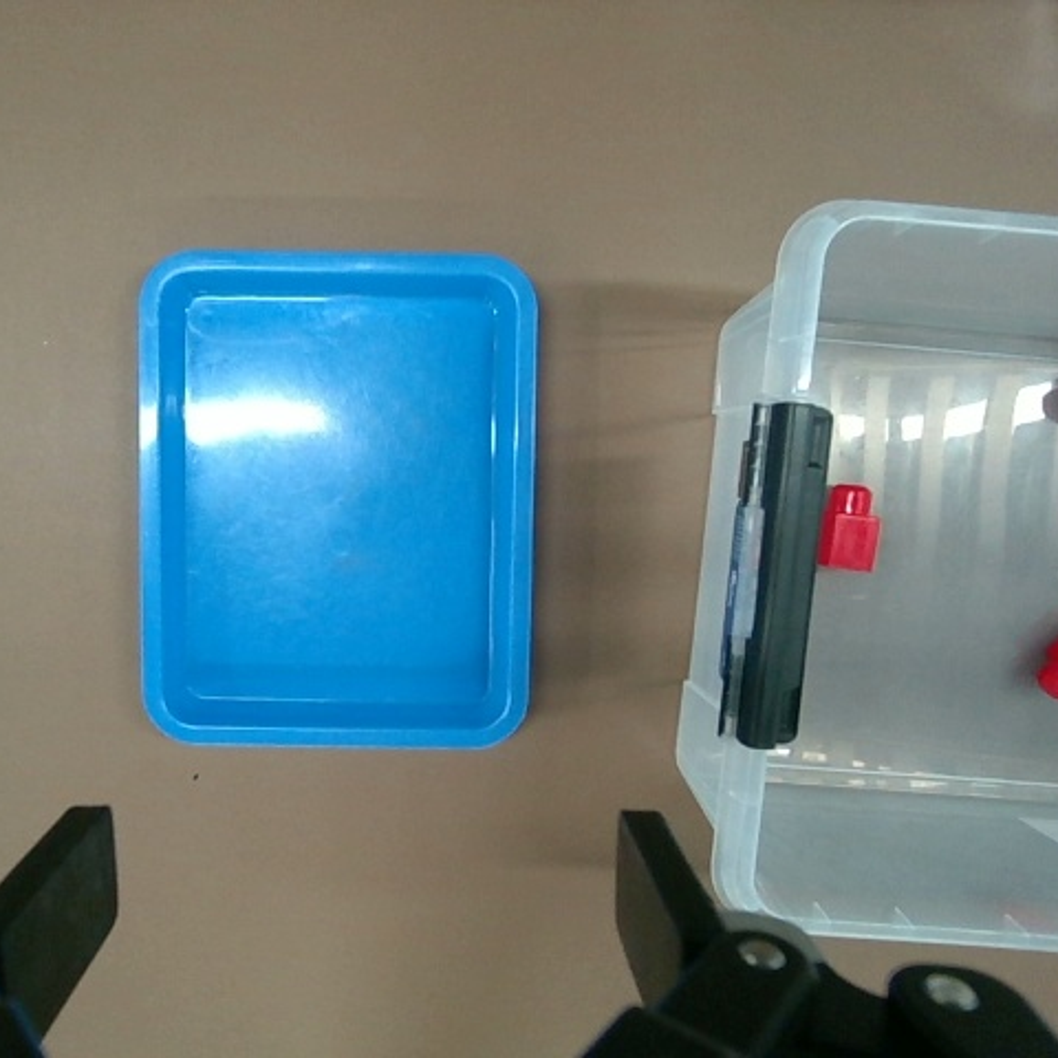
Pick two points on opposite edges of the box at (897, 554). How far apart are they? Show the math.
True size ~ 37.8 cm
Endpoints: (897, 206), (897, 937)
Apparent size = 937 - 206 = 731 px
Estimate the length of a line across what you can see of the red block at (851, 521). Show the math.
True size ~ 5.7 cm
Endpoints: (845, 567), (857, 486)
Apparent size = sqrt((857 - 845)**2 + (567 - 486)**2) = 82 px
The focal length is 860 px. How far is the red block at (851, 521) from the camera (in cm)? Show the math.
Distance = focal length * true size / apparent size = 860 * 5.7 / 82 = 59.8 cm
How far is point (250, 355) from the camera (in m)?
0.593
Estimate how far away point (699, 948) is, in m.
0.112
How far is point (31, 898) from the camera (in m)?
0.119
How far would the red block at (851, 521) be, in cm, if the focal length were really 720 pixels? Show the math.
Distance = focal length * true size / apparent size = 720 * 5.7 / 82 = 50.0 cm
